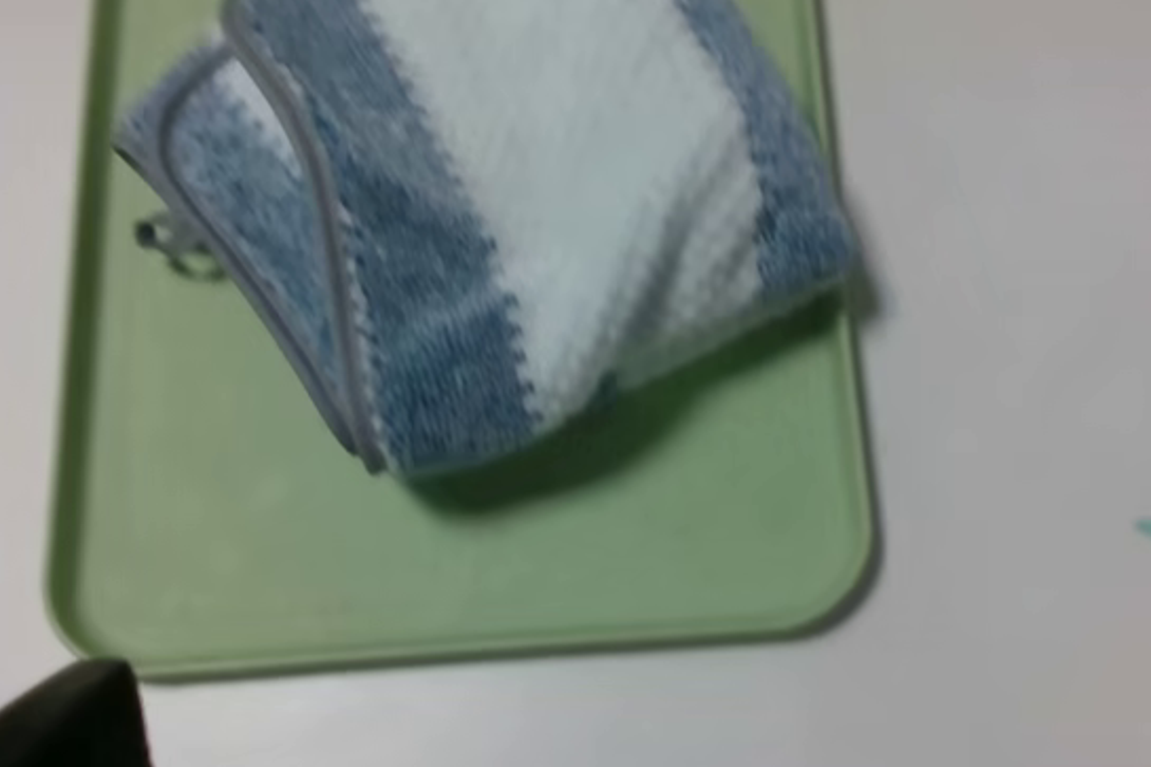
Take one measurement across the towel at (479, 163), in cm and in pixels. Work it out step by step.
Actual size: about 18.0 cm
Opposite edges: (242, 286), (747, 26)
Apparent size = sqrt((747 - 242)^2 + (286 - 26)^2) = 568 px
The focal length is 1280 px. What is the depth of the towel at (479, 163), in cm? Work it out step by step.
Depth = focal length * actual size / apparent size = 1280 * 18.0 / 568 = 40.6 cm
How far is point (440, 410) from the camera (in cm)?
37.8
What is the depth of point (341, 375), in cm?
38.0
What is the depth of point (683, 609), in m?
0.416
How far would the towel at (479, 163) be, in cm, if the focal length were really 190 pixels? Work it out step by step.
Depth = focal length * actual size / apparent size = 190 * 18.0 / 568 = 6.0 cm
